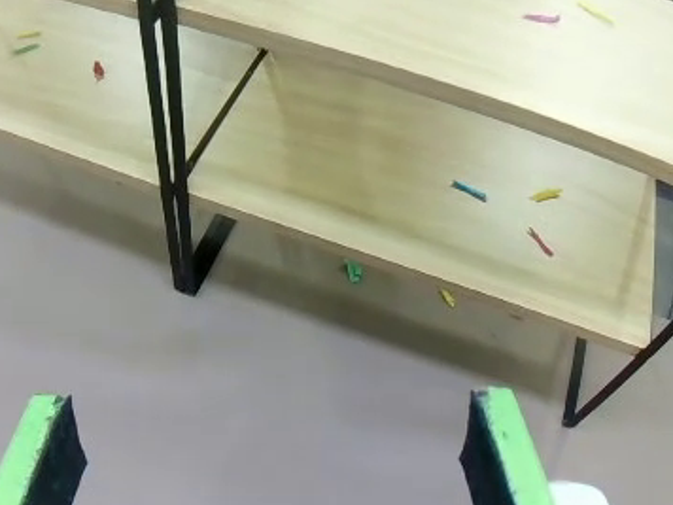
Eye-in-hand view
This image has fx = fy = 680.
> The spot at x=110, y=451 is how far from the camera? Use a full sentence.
The photo places the spot at x=110, y=451 at a depth of 56.6 centimeters.
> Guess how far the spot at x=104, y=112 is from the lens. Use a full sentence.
The distance between the camera and the spot at x=104, y=112 comes out to 57.1 centimeters.
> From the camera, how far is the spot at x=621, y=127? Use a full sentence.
The scene depth at the spot at x=621, y=127 is 36.8 centimeters.
